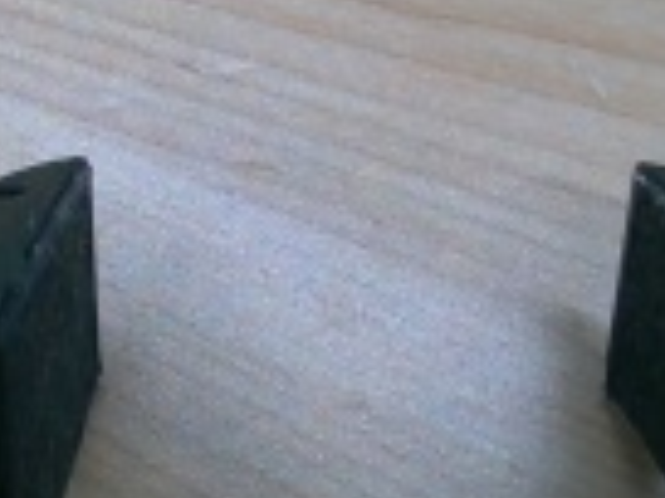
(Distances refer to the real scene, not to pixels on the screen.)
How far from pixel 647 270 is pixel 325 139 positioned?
4.4 centimetres

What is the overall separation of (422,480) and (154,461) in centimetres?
2.6

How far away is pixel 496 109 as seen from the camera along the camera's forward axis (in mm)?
123

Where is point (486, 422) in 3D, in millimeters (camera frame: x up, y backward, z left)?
(-17, -106, -15)

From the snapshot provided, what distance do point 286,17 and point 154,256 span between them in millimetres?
36

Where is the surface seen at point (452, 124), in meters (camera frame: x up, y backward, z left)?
(0.014, -0.122, -0.013)

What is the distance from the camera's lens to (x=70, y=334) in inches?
3.42

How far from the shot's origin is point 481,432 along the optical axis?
0.106 metres

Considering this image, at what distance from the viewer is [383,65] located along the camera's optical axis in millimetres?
126

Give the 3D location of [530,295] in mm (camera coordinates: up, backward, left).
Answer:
(-5, -113, -20)

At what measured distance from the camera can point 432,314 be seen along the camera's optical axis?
0.365ft

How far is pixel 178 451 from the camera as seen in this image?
103 millimetres

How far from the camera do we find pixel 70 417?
8.4cm

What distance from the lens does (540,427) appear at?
0.349 feet

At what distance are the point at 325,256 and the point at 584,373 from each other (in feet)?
0.095

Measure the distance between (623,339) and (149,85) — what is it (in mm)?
59

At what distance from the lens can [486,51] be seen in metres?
0.127
